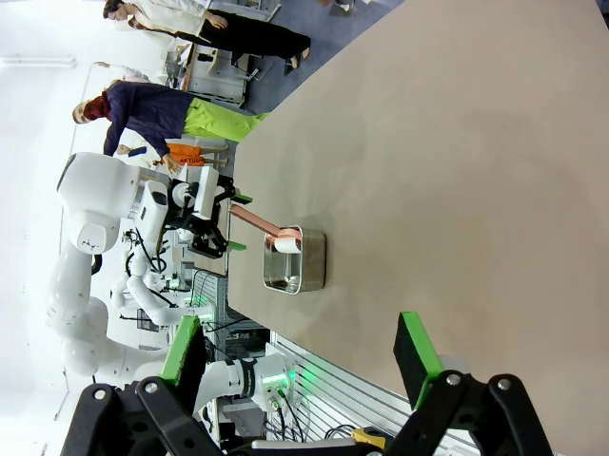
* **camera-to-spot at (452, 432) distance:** 19.2 inches
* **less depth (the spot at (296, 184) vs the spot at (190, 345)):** the spot at (190, 345)
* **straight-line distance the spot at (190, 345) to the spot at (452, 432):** 21.9 inches
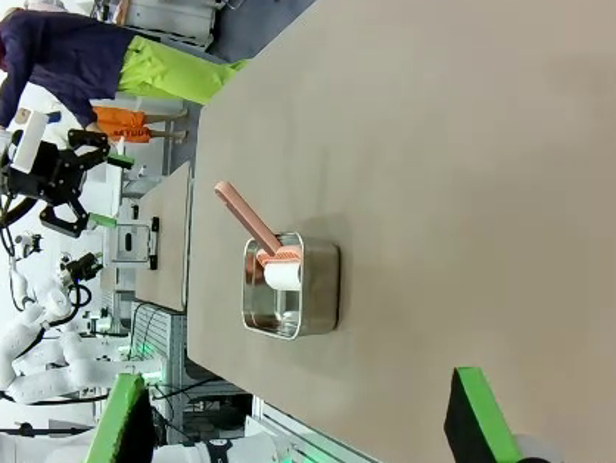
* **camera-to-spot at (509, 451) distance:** 4.0 inches
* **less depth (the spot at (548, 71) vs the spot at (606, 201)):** the spot at (606, 201)
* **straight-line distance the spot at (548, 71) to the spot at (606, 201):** 4.6 inches
